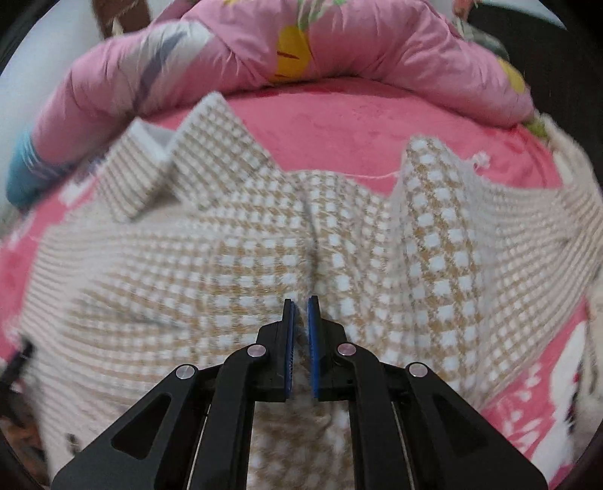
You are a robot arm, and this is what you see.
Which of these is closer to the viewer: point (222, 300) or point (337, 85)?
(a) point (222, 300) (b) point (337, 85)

(a) point (222, 300)

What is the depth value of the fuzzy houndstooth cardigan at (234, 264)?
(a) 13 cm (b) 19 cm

(a) 13 cm

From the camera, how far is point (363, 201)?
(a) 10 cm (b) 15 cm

(b) 15 cm

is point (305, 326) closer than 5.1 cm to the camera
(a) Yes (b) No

(b) No

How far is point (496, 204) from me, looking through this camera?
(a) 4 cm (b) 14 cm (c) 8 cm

(b) 14 cm

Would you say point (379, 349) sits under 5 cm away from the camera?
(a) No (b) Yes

(a) No

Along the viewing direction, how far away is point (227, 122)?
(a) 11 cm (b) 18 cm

(b) 18 cm

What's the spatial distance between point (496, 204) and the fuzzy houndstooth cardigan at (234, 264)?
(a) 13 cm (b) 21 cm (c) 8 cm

(b) 21 cm

